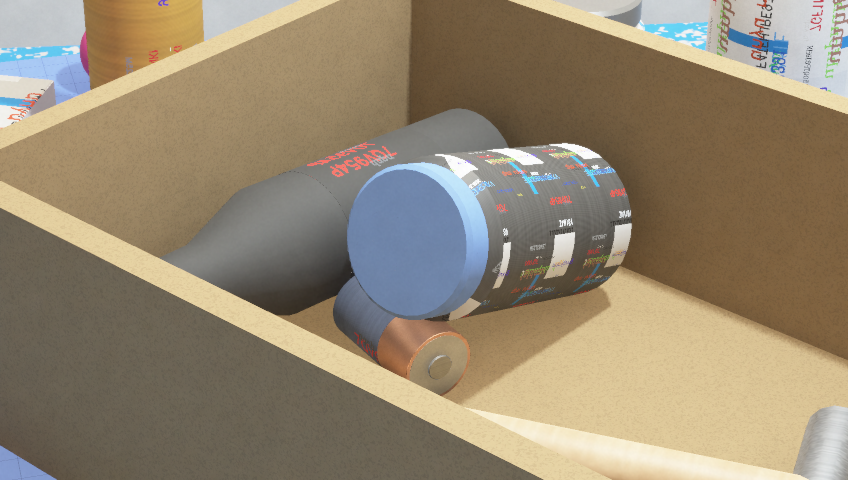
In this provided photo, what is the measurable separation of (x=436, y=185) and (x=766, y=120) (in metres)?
0.16

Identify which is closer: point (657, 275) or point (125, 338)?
point (125, 338)

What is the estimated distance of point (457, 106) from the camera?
0.98 meters

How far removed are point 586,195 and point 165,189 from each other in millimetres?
187

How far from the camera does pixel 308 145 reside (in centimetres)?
94.6

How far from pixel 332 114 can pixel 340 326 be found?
0.12m

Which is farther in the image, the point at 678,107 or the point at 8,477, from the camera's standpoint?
the point at 678,107

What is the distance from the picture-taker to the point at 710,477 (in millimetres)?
763

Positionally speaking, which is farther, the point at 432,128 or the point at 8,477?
the point at 432,128

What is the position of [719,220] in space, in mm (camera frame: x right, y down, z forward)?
(134, -9, 896)

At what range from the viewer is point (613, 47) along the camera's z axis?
898mm

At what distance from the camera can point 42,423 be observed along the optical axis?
0.79m

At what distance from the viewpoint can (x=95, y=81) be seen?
100.9 centimetres

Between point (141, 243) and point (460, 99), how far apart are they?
0.19 meters

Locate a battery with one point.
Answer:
(403,341)

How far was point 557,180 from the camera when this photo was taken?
85.7 centimetres

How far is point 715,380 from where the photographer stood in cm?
86.4

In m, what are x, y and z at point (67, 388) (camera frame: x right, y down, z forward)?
(-0.139, 0.058, 0.769)
